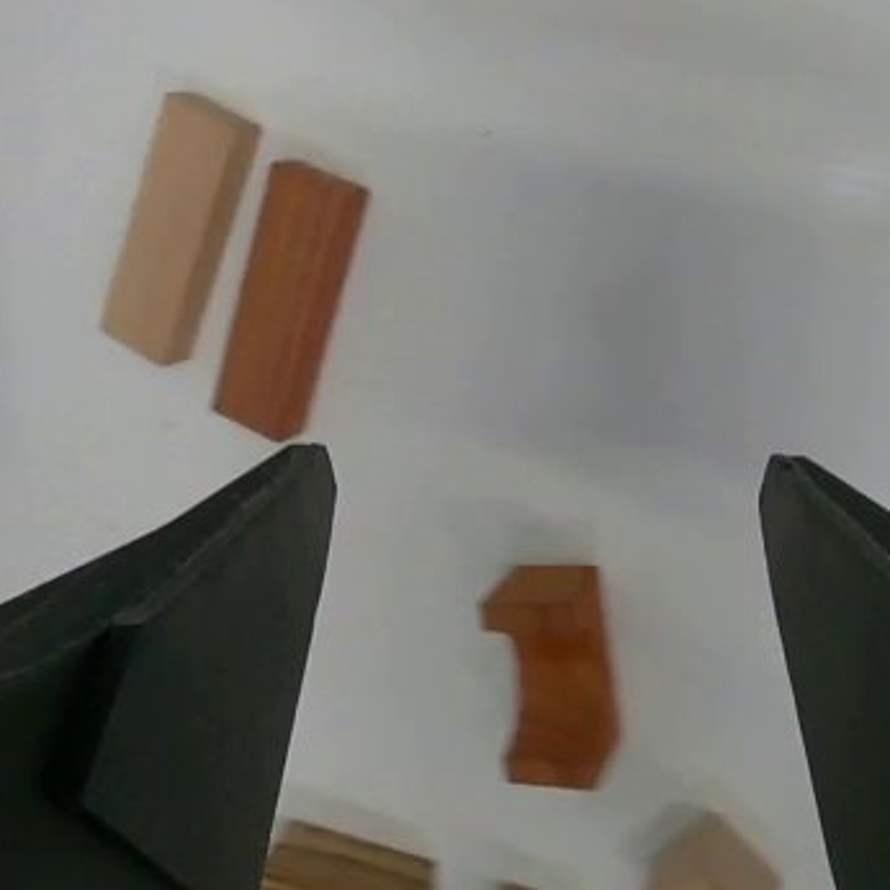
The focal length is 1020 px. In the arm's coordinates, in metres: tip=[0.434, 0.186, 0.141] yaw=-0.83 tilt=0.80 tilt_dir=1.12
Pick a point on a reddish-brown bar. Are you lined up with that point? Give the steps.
Reddish-brown bar: at (312, 214)
Going straight down, the gripper lands at: (731, 342)
Error right in the image ≈ -0.128 m
Error up in the image ≈ 0.037 m
Image right, in the arm's axes = (cos(yaw), sin(yaw)) = (cos(-0.83), sin(-0.83)) = (0.675, -0.738)
Image up, in the arm's axes = (-sin(yaw), cos(yaw)) = (0.738, 0.675)
Move = error right × image right + error up × image up = -0.128 × (0.675, -0.738) + 0.037 × (0.738, 0.675) = (-0.059, 0.119) m
Goal = tip + move = (0.434, 0.186) + (-0.059, 0.119) = (0.375, 0.305) m
Length of the move = √((-0.059)² + 0.119²) = 0.133 m
Lined up (within 0.02 m)? 0.133 ≥ 0.02, so no
